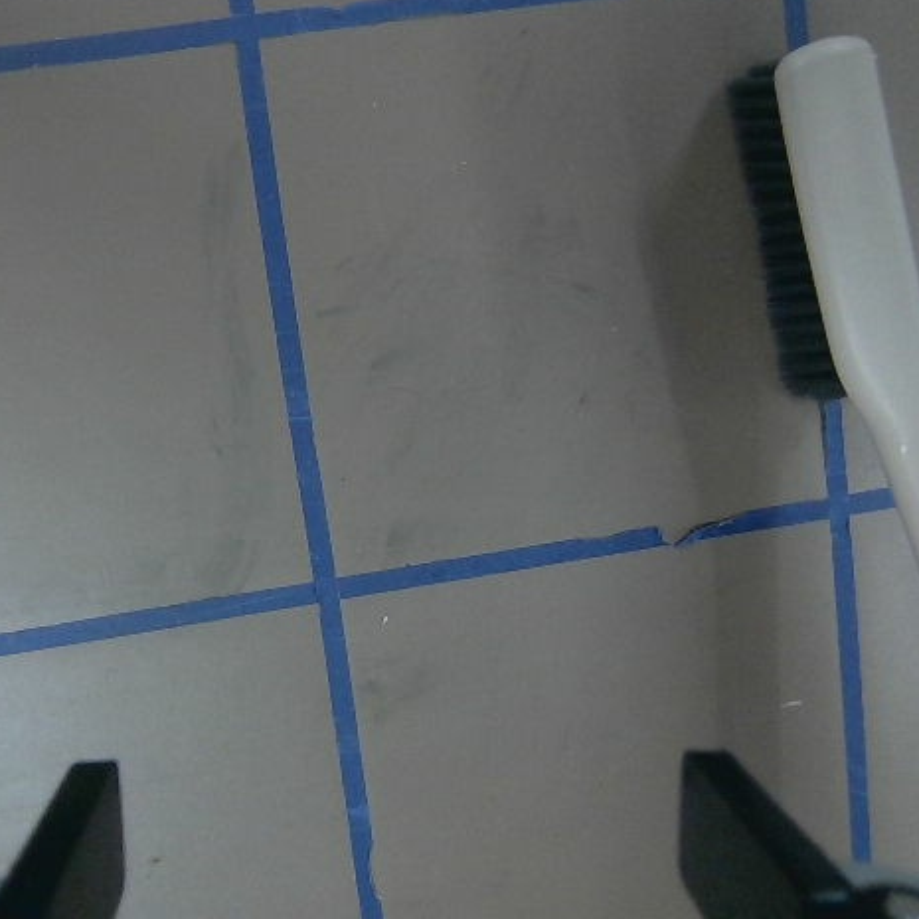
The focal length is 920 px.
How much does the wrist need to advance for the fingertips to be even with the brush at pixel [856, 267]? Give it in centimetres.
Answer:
20.6 cm
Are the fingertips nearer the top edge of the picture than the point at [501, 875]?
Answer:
yes
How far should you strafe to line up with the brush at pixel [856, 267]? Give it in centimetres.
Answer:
19.0 cm to the right
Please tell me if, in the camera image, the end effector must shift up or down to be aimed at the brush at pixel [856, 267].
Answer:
up
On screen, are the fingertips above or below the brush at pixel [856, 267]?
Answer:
below
